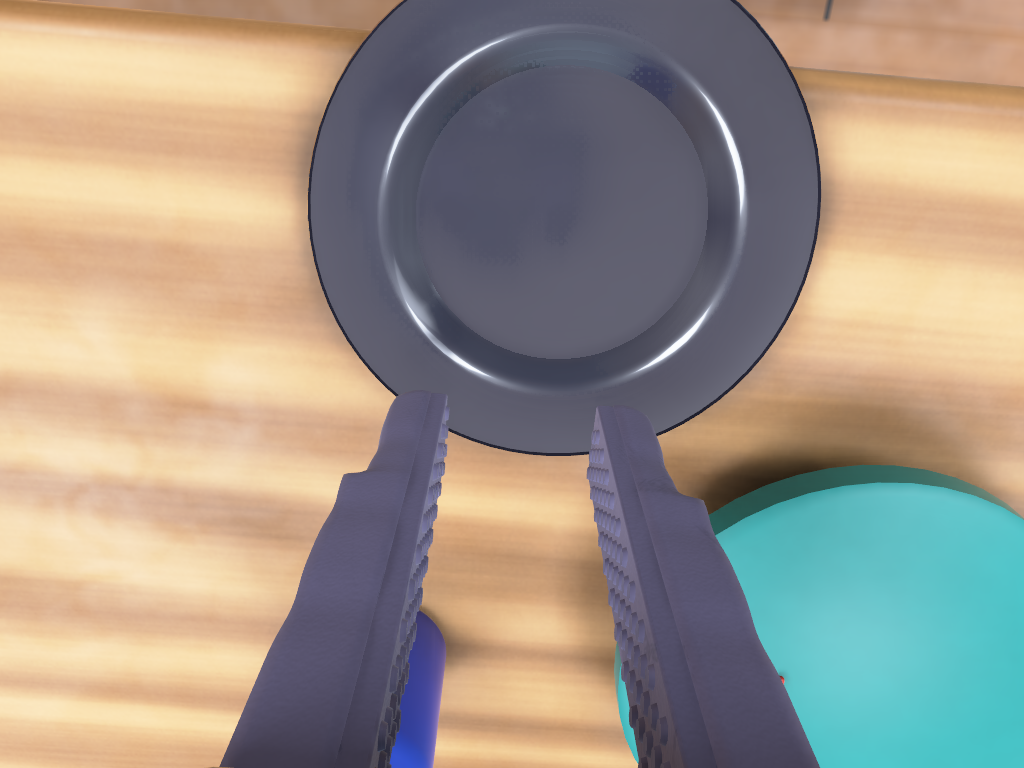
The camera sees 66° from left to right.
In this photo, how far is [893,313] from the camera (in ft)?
0.952

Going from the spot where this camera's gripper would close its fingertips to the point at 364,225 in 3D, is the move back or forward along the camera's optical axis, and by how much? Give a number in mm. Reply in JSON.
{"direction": "forward", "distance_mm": 96}

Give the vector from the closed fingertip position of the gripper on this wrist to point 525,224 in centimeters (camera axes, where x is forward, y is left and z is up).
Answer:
(10.6, -0.3, 6.6)

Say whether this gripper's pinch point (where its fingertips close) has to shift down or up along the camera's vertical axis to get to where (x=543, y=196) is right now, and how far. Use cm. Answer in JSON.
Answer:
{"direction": "up", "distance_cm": 7.5}

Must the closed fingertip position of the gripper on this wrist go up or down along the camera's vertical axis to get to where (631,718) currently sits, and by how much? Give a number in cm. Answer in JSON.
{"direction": "down", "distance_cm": 3.3}

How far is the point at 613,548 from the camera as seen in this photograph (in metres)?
0.128

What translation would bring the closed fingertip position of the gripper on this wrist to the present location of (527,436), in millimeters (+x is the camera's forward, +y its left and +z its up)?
(125, -4, -9)

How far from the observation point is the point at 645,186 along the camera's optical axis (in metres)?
0.268

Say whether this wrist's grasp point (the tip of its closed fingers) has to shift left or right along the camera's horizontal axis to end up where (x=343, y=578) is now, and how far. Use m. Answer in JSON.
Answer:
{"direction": "left", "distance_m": 0.023}

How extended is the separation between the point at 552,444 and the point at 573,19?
0.144m

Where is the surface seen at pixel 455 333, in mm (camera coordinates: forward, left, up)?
(284, 20, 18)

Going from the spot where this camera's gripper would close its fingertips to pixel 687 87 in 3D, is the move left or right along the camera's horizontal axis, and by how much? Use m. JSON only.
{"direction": "right", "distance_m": 0.054}

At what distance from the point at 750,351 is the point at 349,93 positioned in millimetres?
160

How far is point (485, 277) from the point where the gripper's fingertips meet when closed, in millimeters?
123

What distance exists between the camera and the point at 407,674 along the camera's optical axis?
10.5cm

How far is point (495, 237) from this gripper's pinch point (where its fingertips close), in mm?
124

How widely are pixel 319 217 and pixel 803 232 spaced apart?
0.530ft

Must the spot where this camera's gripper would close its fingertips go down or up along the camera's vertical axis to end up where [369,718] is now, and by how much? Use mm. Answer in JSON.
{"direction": "down", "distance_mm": 24}

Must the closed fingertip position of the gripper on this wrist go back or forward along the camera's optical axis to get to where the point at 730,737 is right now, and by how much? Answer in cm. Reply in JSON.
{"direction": "back", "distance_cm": 8.6}

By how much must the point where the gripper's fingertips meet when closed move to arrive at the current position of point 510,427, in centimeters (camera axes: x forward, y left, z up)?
(12.3, 0.2, -0.5)
